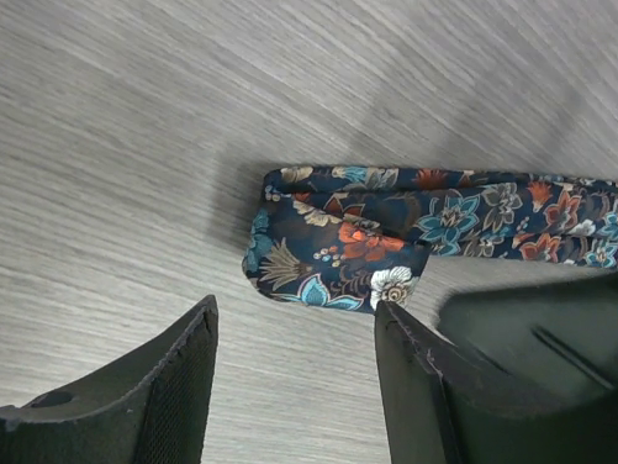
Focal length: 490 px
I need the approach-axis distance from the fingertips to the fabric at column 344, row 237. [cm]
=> 4.5 cm
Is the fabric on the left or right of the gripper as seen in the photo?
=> right
